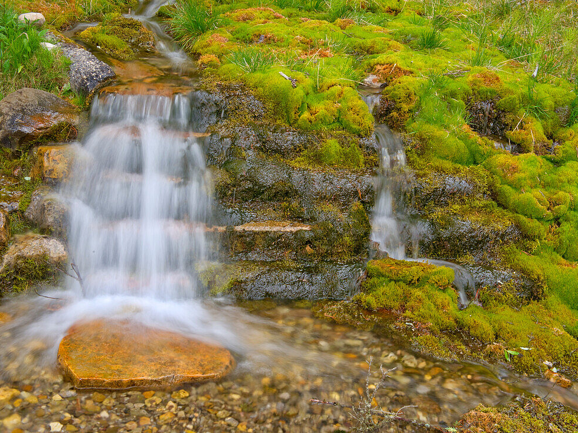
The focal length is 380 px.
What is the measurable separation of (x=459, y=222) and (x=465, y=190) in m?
0.52

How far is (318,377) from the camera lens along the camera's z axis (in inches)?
136

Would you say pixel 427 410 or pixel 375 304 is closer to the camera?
pixel 427 410

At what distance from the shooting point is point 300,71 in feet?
20.8

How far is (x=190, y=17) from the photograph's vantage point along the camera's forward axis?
27.5 ft

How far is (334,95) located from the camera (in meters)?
5.83

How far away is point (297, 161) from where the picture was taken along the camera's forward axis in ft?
17.3

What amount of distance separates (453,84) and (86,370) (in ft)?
20.5

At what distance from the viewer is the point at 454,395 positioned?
327cm

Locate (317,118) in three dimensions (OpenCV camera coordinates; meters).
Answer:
(0.43, -1.44, 5.59)

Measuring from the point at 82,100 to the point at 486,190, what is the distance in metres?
6.46

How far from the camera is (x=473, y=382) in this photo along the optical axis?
135 inches

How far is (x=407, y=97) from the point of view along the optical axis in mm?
5869

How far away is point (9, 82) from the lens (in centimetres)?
639

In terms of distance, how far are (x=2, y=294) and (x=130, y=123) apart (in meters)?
2.93

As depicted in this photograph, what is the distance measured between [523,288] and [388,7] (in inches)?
312

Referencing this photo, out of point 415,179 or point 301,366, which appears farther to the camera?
point 415,179

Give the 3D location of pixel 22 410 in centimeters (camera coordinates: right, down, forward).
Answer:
(-202, 147, 291)

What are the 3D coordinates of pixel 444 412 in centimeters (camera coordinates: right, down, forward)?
(128, 161, 310)

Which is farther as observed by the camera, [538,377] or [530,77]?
[530,77]

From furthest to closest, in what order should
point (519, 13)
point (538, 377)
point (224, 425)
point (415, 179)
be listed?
point (519, 13) → point (415, 179) → point (538, 377) → point (224, 425)

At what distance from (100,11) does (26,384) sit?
9.40 m

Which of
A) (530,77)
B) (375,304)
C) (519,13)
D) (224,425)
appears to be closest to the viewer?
(224,425)
